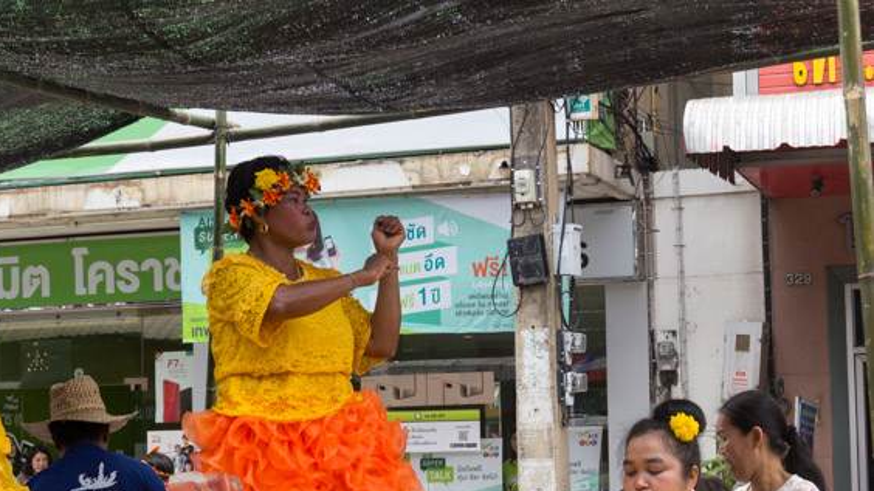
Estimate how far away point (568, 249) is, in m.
11.586
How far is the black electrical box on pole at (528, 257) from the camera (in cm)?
1133.6
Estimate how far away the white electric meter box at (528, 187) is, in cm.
1132.8
